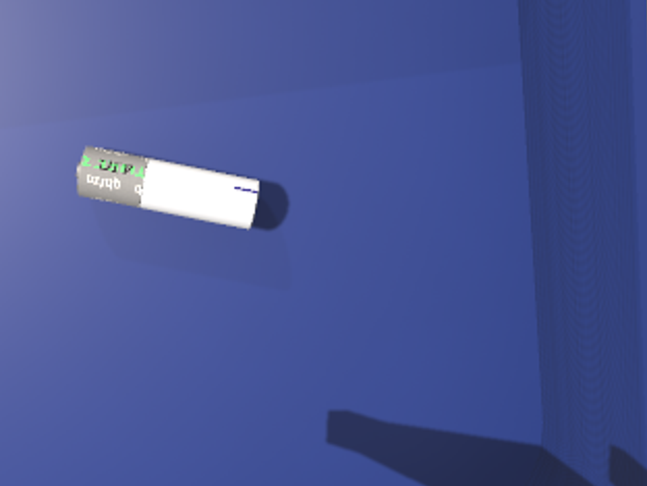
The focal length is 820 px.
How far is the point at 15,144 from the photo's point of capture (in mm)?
231

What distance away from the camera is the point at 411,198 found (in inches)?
9.80

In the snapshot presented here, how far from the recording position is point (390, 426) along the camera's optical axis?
25.9 cm

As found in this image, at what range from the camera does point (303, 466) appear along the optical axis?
25.7 cm

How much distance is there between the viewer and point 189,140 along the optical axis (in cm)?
23.8

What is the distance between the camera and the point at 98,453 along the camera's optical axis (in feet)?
0.81

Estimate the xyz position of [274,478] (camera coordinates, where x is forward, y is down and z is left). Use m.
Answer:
(0.257, 0.074, 0.016)

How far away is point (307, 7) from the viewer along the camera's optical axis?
0.777 feet

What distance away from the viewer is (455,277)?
0.25m
